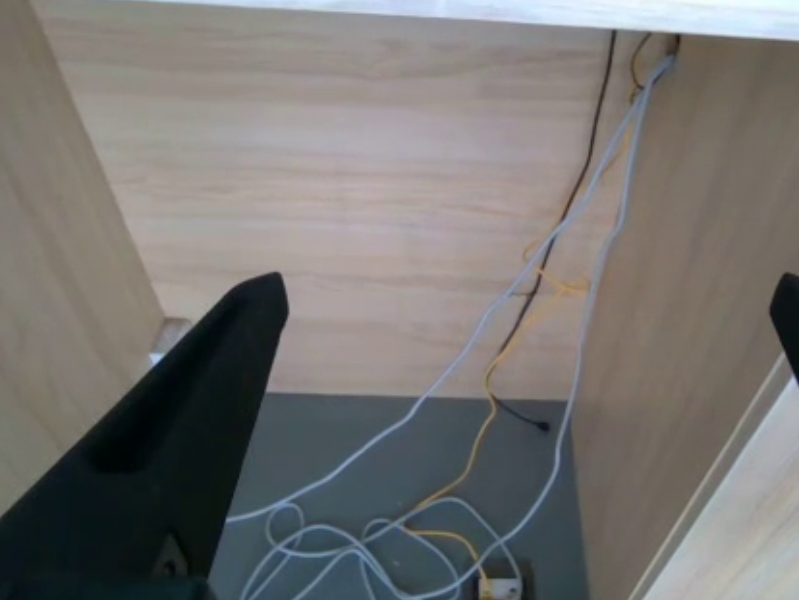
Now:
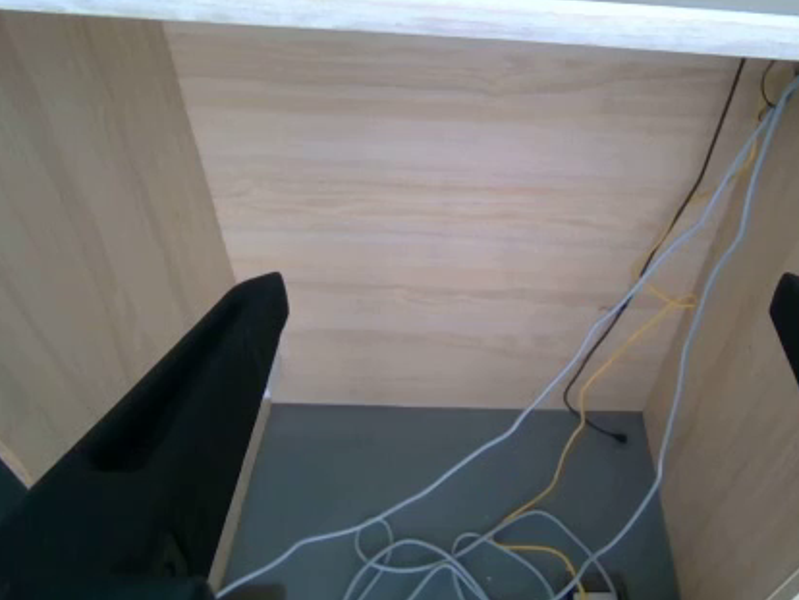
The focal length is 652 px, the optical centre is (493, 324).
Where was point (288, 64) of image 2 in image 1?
[164, 49]
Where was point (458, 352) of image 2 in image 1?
[374, 339]
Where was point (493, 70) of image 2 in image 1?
[367, 54]
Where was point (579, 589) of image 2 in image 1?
[482, 574]
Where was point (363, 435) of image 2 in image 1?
[285, 421]
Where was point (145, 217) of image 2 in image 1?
[14, 197]
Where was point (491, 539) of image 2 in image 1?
[401, 525]
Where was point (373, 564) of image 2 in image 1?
[281, 548]
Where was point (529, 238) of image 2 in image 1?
[428, 224]
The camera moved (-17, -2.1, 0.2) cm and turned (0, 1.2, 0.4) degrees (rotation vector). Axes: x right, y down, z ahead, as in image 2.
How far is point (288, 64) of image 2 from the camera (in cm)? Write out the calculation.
In image 1: (164, 49)
Lens distortion: small
With the camera's turn undone = (164, 49) rotated by (0, -1.2, -0.4) degrees = (145, 48)
Disparity in x = 145 − 288 = -143 px
Pixels from centre = 145 − 493 = -348 px
Depth = (focal length × move right − pixels from centre × move ahead) / disparity = (652 × (-17) − (-348) × 0.2) / (-143) = (-11084 − (-69.6)) / (-143) = -11014.4 / (-143) = 77.0 cm
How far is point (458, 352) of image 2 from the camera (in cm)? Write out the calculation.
In image 1: (374, 339)
Lens distortion: small
With the camera's turn undone = (374, 339) rotated by (0, -1.2, -0.4) degrees = (360, 340)
Disparity in x = 360 − 458 = -98 px
Pixels from centre = 360 − 493 = -133 px
Depth = (focal length × move right − pixels from centre × move ahead) / disparity = (652 × (-17) − (-133) × 0.2) / (-98) = (-11084 − (-26.6)) / (-98) = -11057.4 / (-98) = 112.8 cm
